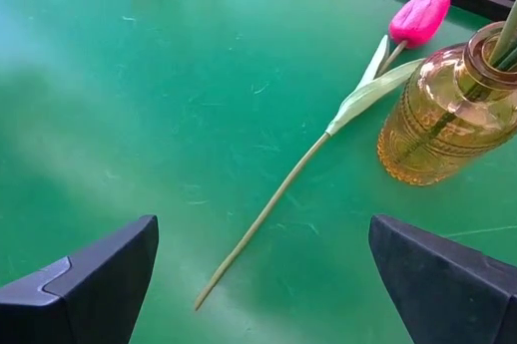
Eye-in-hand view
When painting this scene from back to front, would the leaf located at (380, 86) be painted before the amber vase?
yes
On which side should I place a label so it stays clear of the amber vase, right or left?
left
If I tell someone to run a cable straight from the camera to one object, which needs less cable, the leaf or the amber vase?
the amber vase
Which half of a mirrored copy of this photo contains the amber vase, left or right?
left
